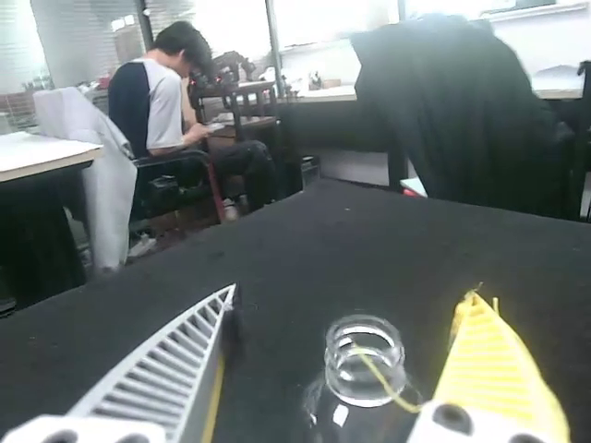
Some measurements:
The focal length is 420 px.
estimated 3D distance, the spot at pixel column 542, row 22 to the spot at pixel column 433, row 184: 146 cm
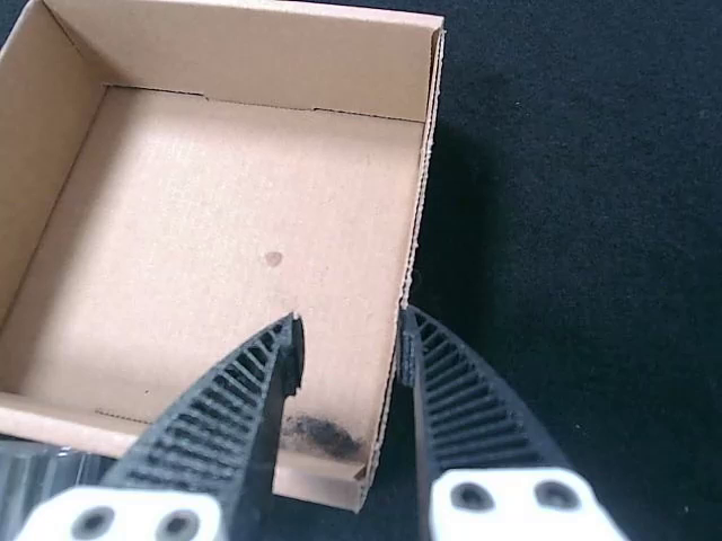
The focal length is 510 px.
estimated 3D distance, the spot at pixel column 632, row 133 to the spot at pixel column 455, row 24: 10 cm
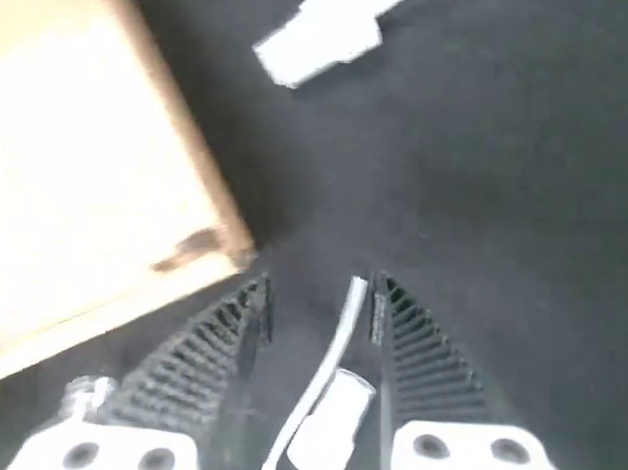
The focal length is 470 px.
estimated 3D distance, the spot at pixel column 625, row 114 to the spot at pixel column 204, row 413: 21 cm
